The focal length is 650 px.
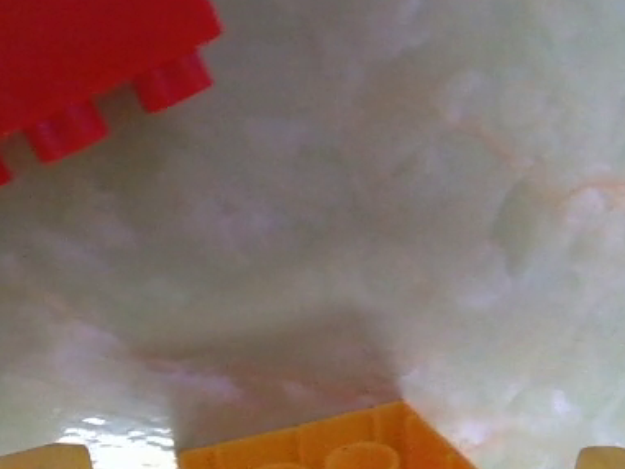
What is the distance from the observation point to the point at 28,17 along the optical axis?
7.6cm

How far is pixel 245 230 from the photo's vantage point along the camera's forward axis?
4.71 inches

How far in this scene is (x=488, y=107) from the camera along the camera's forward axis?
130 mm

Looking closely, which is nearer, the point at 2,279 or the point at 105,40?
the point at 105,40

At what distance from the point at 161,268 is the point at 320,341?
34 mm

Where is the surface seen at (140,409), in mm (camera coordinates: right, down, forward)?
(-32, 32, 119)

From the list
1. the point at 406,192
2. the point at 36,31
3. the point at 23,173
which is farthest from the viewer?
the point at 406,192

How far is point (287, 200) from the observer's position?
121 mm

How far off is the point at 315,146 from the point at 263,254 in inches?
0.89

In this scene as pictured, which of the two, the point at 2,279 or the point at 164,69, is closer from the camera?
the point at 164,69

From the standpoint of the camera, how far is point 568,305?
0.144m

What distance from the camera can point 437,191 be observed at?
0.426 ft

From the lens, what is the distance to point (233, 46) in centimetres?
11.4

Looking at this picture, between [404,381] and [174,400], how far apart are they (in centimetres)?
4.7

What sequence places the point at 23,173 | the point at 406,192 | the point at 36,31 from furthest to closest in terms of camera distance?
1. the point at 406,192
2. the point at 23,173
3. the point at 36,31

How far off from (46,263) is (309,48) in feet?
0.196

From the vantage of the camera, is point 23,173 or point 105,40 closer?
point 105,40

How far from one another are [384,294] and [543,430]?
0.054 meters

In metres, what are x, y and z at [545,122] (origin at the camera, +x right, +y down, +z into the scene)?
(0.049, -0.024, 0.135)

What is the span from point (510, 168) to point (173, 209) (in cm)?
7.0

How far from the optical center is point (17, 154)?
0.106 m

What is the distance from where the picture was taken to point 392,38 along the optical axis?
0.401 ft

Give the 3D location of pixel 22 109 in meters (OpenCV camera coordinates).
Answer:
(-0.035, -0.015, 0.077)
